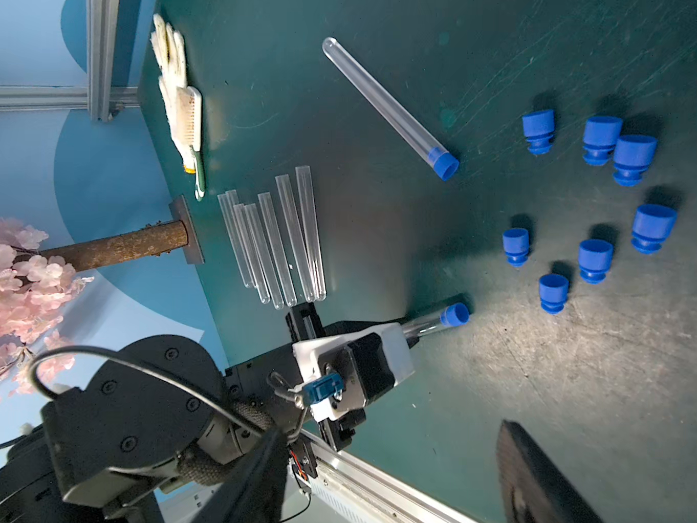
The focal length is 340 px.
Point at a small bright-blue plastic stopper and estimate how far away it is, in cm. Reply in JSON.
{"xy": [553, 284], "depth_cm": 20.4}
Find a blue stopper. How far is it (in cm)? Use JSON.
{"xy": [656, 218], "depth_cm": 15.7}
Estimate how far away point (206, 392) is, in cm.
18.8
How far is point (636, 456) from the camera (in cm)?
20.6
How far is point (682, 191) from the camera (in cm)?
16.0
